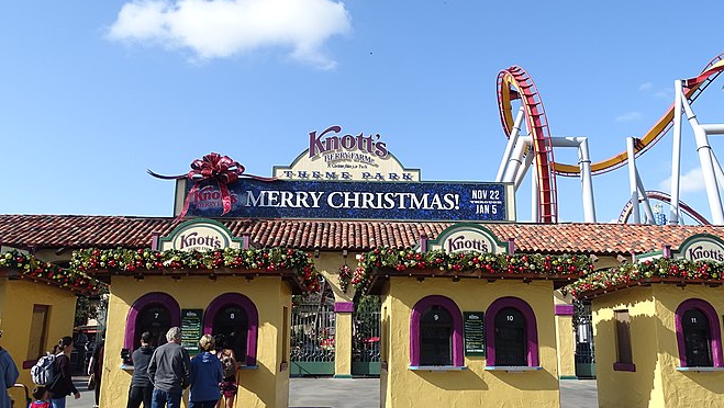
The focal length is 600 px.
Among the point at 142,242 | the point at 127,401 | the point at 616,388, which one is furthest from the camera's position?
the point at 142,242

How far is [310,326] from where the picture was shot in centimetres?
2213

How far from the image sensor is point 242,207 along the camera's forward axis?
24256 millimetres

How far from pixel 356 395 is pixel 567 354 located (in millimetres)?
9014

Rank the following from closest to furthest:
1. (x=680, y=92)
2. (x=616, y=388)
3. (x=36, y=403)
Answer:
1. (x=36, y=403)
2. (x=616, y=388)
3. (x=680, y=92)

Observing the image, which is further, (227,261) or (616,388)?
(616,388)

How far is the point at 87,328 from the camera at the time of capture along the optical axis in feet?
83.4

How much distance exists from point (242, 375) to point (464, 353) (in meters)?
3.84

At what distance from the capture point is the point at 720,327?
11.0 meters

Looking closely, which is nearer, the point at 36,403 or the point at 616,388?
the point at 36,403

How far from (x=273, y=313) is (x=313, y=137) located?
16.3 metres

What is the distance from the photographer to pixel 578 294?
13.5m

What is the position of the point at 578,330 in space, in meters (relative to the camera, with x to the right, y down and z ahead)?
(9.28, 5.44, 25.76)

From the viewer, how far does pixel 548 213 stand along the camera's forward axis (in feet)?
93.8

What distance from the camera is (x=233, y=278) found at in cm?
1070

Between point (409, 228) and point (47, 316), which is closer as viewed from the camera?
point (47, 316)

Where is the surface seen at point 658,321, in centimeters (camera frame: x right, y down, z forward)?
(537, 214, 1084)

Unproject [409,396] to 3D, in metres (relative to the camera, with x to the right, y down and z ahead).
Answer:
(0.81, 3.29, 10.33)

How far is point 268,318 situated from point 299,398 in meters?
6.39

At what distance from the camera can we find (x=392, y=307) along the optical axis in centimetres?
1055

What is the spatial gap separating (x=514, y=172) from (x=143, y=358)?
2500cm

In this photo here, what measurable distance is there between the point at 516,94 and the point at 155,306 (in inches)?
1146

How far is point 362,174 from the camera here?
83.5ft
